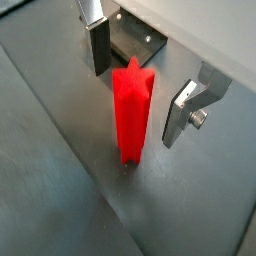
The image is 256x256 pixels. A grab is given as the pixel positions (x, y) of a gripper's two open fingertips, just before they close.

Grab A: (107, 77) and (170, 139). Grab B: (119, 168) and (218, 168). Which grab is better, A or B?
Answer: A

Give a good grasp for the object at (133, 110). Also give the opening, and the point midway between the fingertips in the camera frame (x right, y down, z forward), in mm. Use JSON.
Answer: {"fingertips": [[103, 109], [162, 111]], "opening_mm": 56, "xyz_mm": [7, -12, 147]}

